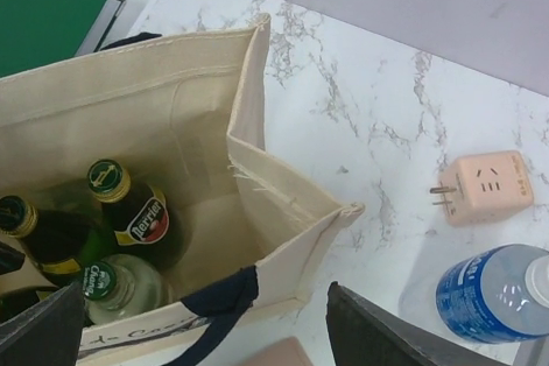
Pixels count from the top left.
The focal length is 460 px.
### If the beige canvas bag at (171,106) were pushed a little toward the right edge of the frame, would it get farther from the centre?
no

### Pulling the beige canvas bag at (171,106) to centre it in the picture: is the leading edge its right or left side?
right

### Is the dark bottle cap at (110,182) less or more of a hazard to an arm working on the left side of the view than to one on the right?
more

